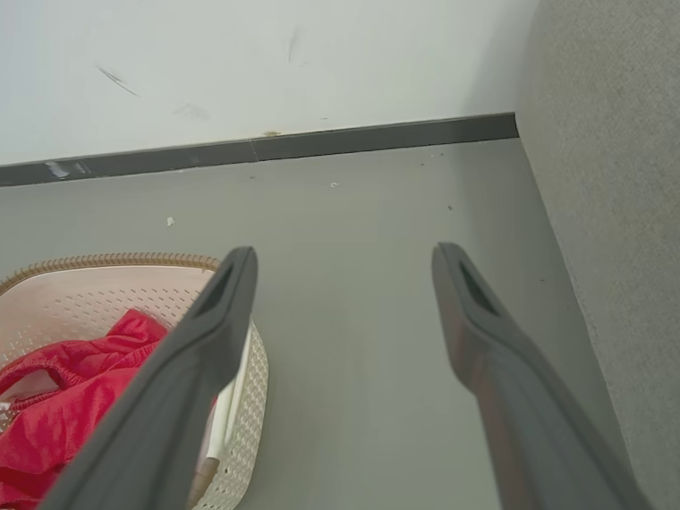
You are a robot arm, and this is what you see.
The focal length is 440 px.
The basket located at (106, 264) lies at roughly forty-one centimetres from the camera.
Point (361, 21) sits forty-nine centimetres from the camera.
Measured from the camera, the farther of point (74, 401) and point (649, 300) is point (74, 401).
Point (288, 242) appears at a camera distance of fifty-eight centimetres.
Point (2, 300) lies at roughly forty-one centimetres from the camera.
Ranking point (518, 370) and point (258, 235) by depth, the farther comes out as point (258, 235).
